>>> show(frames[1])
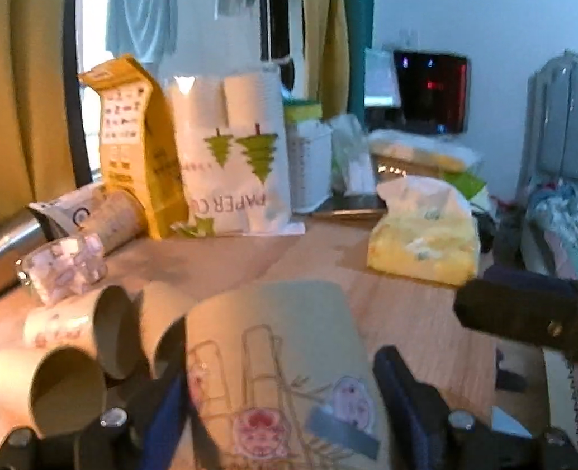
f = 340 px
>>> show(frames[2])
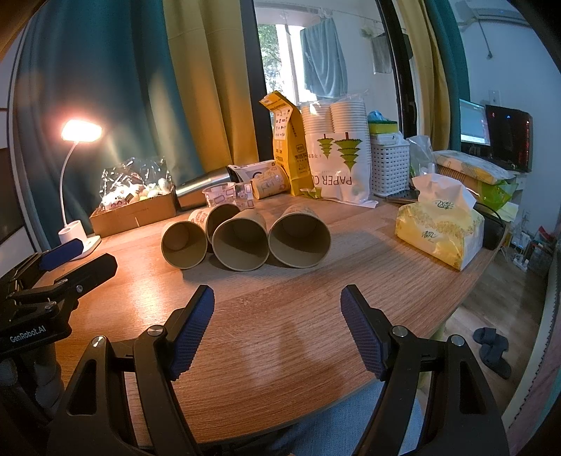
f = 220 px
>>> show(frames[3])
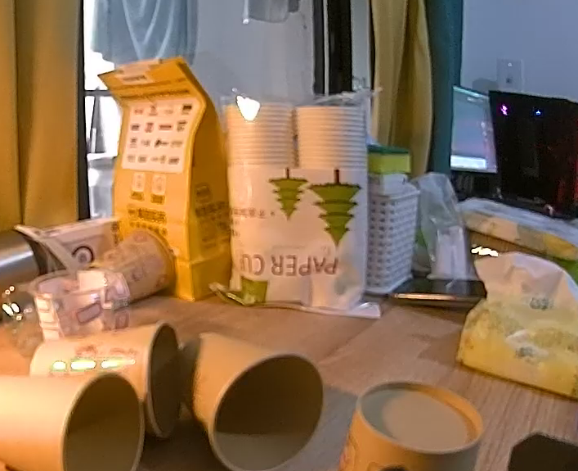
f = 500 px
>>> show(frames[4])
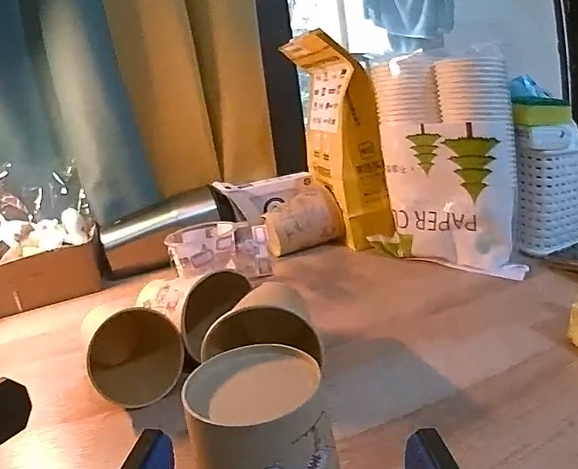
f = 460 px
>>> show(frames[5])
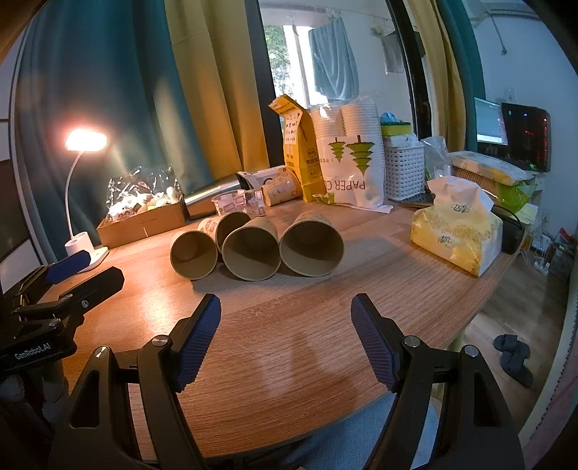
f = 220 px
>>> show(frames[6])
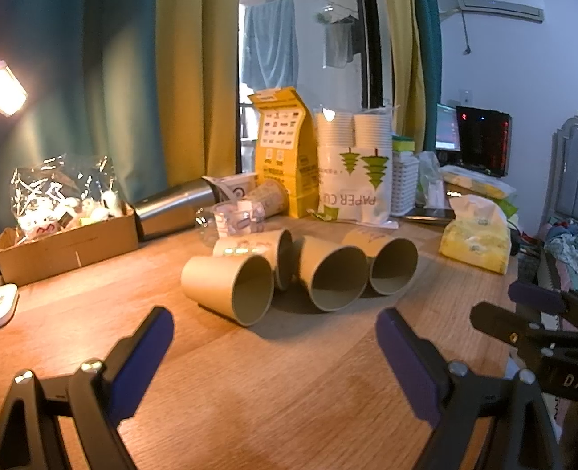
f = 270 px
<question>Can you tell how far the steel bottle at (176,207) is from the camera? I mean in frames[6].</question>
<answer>Maybe 455 millimetres.</answer>
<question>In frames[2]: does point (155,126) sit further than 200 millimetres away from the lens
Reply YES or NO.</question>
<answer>YES.</answer>
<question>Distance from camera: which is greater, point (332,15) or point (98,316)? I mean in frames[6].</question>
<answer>I think point (332,15).</answer>
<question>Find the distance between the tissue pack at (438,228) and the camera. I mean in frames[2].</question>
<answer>Approximately 222 millimetres.</answer>
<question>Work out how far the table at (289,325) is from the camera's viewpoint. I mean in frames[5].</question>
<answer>The camera is 202 millimetres from the table at (289,325).</answer>
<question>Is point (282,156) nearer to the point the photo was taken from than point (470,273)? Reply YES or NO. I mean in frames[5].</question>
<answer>NO.</answer>
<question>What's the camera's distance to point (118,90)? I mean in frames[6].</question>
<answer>347 millimetres.</answer>
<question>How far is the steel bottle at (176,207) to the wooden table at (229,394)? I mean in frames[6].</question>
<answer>360 millimetres</answer>
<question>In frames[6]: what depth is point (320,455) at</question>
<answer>Estimated at 133 millimetres.</answer>
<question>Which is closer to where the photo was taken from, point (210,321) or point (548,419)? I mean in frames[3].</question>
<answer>Point (548,419) is nearer.</answer>
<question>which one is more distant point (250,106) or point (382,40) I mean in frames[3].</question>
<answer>My answer is point (382,40).</answer>
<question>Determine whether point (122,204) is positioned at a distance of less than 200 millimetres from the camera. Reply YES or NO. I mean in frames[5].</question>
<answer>NO.</answer>
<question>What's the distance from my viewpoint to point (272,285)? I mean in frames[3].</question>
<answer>The camera is 509 millimetres from point (272,285).</answer>
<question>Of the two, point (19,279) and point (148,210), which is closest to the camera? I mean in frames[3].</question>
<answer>Point (19,279).</answer>
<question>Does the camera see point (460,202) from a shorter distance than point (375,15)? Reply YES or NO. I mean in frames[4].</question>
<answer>YES.</answer>
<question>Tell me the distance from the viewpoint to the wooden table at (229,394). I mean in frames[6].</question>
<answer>179 millimetres from the camera.</answer>
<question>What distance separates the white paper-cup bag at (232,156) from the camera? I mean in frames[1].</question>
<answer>406 millimetres or so.</answer>
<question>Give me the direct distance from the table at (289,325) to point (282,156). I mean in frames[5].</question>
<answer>607 millimetres or so.</answer>
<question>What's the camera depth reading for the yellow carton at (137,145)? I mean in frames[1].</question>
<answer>Roughly 404 millimetres.</answer>
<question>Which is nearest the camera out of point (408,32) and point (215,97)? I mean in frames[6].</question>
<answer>Point (215,97) is nearer the lens.</answer>
